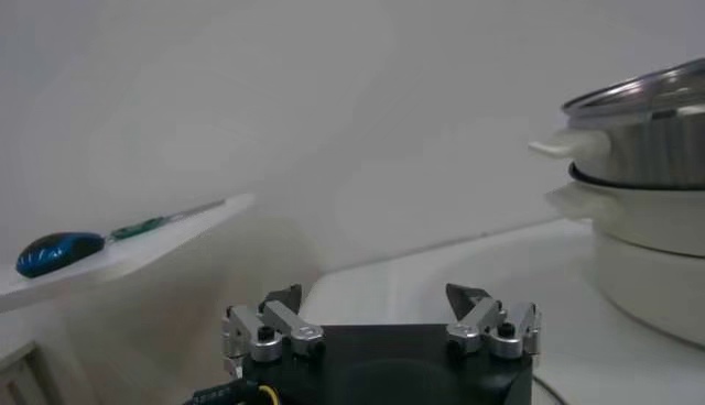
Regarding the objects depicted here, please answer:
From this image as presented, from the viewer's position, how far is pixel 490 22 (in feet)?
1.97

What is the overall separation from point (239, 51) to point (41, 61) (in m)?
0.39

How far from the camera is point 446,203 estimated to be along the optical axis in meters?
0.69

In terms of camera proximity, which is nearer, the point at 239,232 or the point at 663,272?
the point at 663,272

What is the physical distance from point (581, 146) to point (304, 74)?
479 mm

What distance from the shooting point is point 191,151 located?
27.94 inches

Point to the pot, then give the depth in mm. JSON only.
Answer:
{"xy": [644, 227], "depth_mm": 297}

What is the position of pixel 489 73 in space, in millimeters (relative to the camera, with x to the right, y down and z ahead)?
(235, -232, 621)

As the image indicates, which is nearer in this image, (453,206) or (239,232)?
(453,206)

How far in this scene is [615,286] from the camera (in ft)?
1.16

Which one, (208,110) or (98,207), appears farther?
(98,207)

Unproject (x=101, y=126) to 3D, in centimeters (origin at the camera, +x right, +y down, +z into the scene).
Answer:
(-49.7, -16.3, 71.4)

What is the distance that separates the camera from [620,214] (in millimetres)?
313

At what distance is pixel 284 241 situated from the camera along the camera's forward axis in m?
0.74

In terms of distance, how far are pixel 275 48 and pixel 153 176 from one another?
1.167 feet

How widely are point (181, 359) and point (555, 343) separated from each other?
2.727 feet

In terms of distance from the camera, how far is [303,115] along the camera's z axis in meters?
0.67

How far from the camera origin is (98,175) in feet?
2.44
